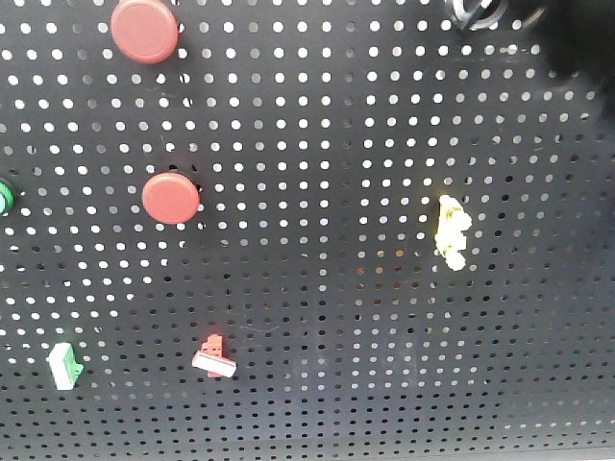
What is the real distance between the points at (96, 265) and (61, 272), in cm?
2.9
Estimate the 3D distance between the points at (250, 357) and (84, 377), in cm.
15.1
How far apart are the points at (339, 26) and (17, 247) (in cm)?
28.9
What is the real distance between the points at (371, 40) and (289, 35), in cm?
5.4
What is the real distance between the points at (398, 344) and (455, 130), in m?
0.197
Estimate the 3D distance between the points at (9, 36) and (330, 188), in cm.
23.3
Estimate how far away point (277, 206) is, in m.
0.364
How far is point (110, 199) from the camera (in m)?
0.351
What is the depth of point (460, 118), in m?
0.343
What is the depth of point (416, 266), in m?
0.394
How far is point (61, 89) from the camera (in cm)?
31.5
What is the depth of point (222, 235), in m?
0.370
